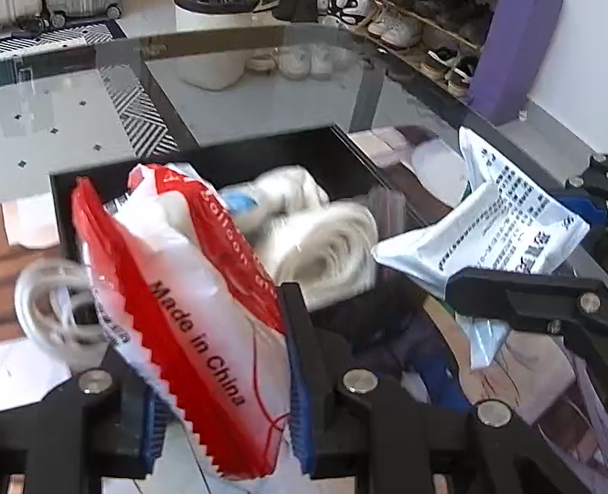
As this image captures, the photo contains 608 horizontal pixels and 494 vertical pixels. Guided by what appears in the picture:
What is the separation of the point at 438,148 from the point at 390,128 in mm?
54

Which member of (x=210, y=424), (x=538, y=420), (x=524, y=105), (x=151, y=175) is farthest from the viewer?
(x=524, y=105)

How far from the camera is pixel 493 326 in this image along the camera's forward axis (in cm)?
14.7

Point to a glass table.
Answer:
[1, 164]

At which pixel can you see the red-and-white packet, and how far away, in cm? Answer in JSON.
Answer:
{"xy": [189, 323], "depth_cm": 7.6}

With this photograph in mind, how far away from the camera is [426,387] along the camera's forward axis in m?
0.247

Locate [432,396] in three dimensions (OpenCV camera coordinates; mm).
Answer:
(77, 88, 244)

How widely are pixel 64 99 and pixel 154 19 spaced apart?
1.498 m

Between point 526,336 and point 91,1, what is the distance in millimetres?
1853

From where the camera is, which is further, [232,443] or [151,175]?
[151,175]

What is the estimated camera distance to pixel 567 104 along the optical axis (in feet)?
4.593

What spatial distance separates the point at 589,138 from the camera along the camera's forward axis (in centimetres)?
138.2

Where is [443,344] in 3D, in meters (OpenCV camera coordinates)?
(0.089, 0.063, 0.270)

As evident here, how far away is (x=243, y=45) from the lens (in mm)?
541

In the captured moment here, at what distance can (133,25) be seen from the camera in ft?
5.079

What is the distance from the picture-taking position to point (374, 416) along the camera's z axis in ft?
0.255

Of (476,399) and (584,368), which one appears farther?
(584,368)

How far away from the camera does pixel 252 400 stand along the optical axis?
0.256 ft

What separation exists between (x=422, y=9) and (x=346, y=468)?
1.763m
